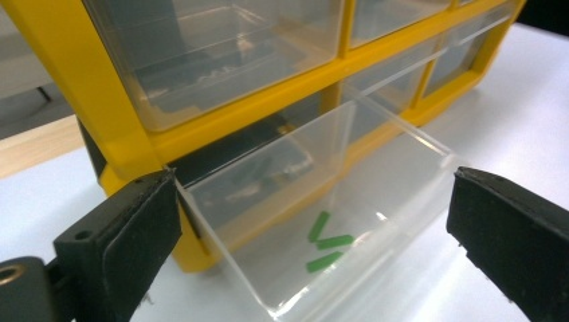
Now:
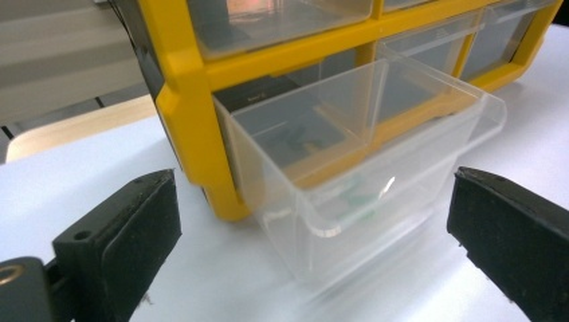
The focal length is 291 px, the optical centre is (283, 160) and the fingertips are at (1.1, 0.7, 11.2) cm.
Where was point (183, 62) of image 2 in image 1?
[125, 149]
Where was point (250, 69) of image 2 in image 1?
[207, 134]
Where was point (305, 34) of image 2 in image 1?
[268, 85]
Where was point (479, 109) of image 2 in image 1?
[443, 164]
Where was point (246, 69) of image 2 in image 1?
[202, 135]
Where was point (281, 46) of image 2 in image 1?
[243, 101]
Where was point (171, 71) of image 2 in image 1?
[113, 160]
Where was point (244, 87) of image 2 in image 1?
[204, 149]
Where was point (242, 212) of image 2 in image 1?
[209, 262]
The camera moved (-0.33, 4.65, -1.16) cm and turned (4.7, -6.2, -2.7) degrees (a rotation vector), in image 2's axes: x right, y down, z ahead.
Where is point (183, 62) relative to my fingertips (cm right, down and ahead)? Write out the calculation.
Same point in image 1: (125, 149)
Lens distortion: small
With the camera's turn undone = (125, 149) rotated by (-4.7, 6.2, 2.7) degrees = (164, 167)
Parallax in y = 167 - 62 = 105 px
Pixels from centre = 167 - 160 = 7 px
Depth = (focal length * move down - pixels from centre * move ahead) / parallax = (291 * 4.65 - 7 * (-1.16)) / 105 = (1353.15 - (-8.12)) / 105 = 1361.27 / 105 = 13.0 cm
Right of the camera = (x - centre x) * depth / focal length = (183 - 283) * 13.0 / 291 = -4.5 cm
Down from the camera = (y - centre y) * depth / focal length = (62 - 160) * 13.0 / 291 = -4.4 cm
From the fingertips = (right, down, depth) - fingertips = (-4.5, -4.4, 13.0) - (1.1, 0.7, 11.2) = (-5.6, -5.1, 1.8) cm
Between the fingers? no
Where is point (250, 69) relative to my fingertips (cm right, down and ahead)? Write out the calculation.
Same point in image 1: (207, 134)
Lens distortion: small
With the camera's turn undone = (207, 134) rotated by (-4.7, 6.2, 2.7) degrees = (241, 156)
Parallax in y = 156 - 69 = 87 px
Pixels from centre = 156 - 160 = -4 px
Depth = (focal length * move down - pixels from centre * move ahead) / parallax = (291 * 4.65 - (-4) * (-1.16)) / 87 = (1353.15 - 4.64) / 87 = 1348.51 / 87 = 15.5 cm
Right of the camera = (x - centre x) * depth / focal length = (250 - 283) * 15.5 / 291 = -1.8 cm
Down from the camera = (y - centre y) * depth / focal length = (69 - 160) * 15.5 / 291 = -4.8 cm
From the fingertips = (right, down, depth) - fingertips = (-1.8, -4.8, 15.5) - (1.1, 0.7, 11.2) = (-2.9, -5.5, 4.3) cm
Between the fingers? no
